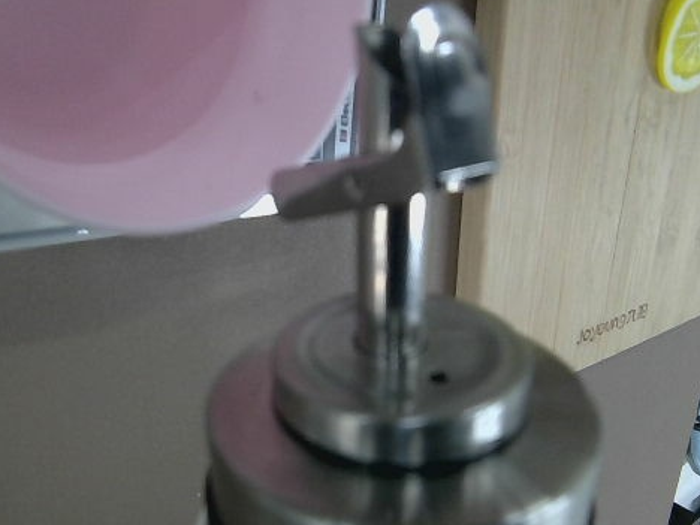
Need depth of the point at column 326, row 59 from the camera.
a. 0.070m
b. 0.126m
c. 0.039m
b.

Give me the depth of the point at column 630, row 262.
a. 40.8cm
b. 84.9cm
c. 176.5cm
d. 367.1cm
a.

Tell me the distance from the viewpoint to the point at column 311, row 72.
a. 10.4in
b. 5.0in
b.

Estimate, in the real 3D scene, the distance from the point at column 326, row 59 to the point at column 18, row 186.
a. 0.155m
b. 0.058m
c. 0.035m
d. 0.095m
b.

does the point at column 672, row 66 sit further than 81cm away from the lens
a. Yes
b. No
b.

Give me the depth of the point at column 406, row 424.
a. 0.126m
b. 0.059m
a.

